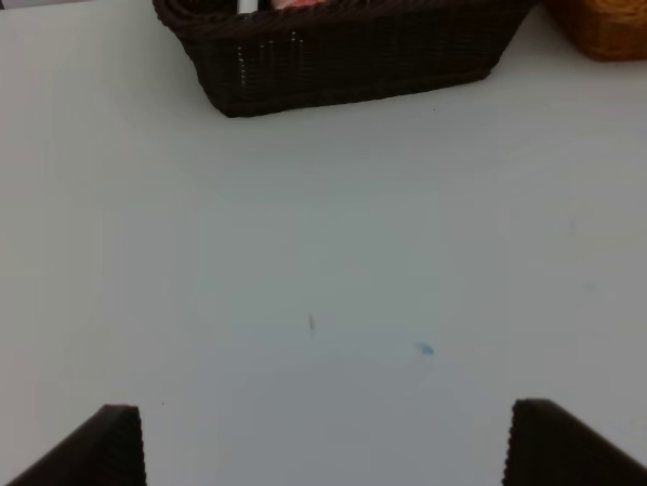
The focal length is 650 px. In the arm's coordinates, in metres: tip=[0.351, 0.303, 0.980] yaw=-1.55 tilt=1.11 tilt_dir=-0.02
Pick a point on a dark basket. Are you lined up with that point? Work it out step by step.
Dark basket: at (338, 51)
Going straight down, the gripper lands: below the image
Gap right in the image ≈ 0.035 m
Gap up in the image ≈ 0.377 m
Image right, in the arm's axes = (cos(yaw), sin(yaw)) = (cos(-1.55), sin(-1.55)) = (0.021, -1.000)
Image up, in the arm's axes = (-sin(yaw), cos(yaw)) = (1.000, 0.021)
Move = gap right × image right + gap up × image up = 0.035 × (0.021, -1.000) + 0.377 × (1.000, 0.021) = (0.378, -0.027) m
Target = tip + move = (0.351, 0.303) + (0.378, -0.027) = (0.729, 0.276) m
Distance to move = √(0.378² + (-0.027)²) = 0.379 m
Lined up (within 0.02 m)? 0.379 ≥ 0.02, so no
